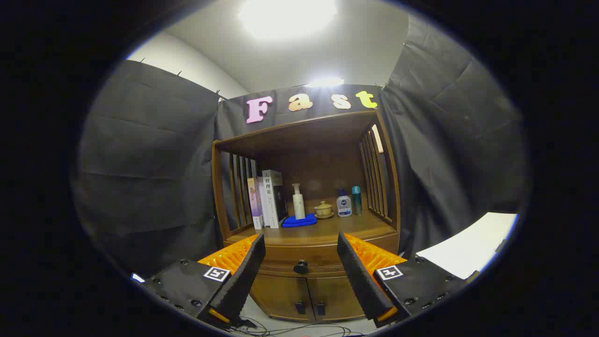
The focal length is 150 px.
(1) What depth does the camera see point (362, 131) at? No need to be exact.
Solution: Its depth is about 21 in.
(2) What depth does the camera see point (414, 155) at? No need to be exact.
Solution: Its depth is about 37 in.
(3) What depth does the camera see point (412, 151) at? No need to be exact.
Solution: Its depth is about 38 in.
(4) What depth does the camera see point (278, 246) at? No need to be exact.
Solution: Its depth is about 15 in.
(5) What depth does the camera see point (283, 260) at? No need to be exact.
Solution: Its depth is about 15 in.
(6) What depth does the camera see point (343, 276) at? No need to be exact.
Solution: Its depth is about 13 in.
